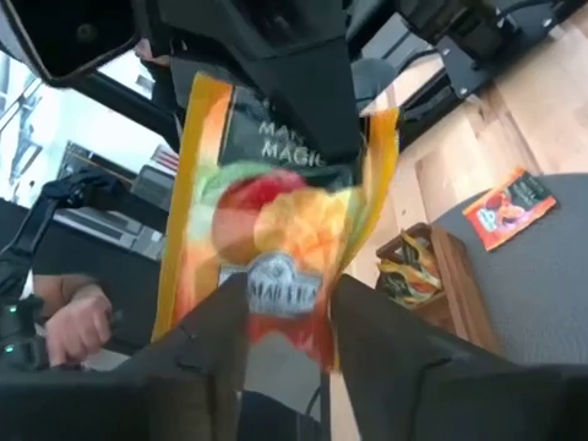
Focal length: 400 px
The camera sees the point at column 213, row 119 at a depth of 11.6cm.
Along the viewing axis, the point at column 496, row 41 lies beyond the point at column 586, row 281 by 16.3cm.
Of the point at column 433, row 22 and the point at column 549, row 267, nearest the camera position is the point at column 549, row 267.
Of the point at column 457, row 359 and the point at column 522, row 278, the camera is farther from the point at column 522, row 278.
